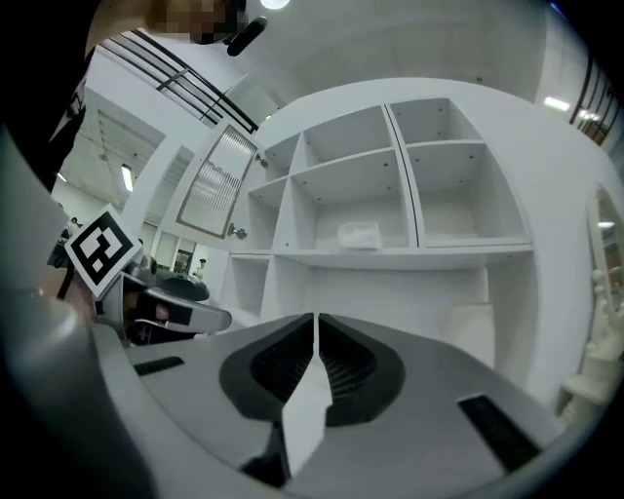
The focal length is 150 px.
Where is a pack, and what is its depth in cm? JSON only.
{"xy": [360, 235], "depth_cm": 32.8}
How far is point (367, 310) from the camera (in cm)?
50.4
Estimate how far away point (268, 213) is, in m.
0.830
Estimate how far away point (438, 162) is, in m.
0.350
